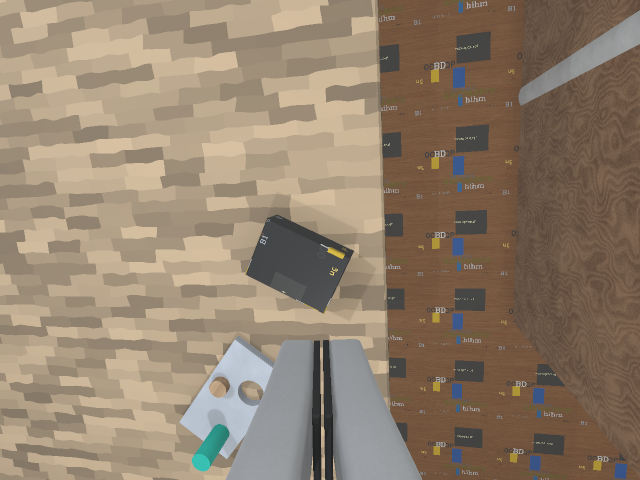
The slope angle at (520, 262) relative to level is 89°.
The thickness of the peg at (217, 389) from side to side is 1.8 centimetres.
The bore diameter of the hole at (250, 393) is 2.7 centimetres.
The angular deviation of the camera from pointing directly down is 16°.
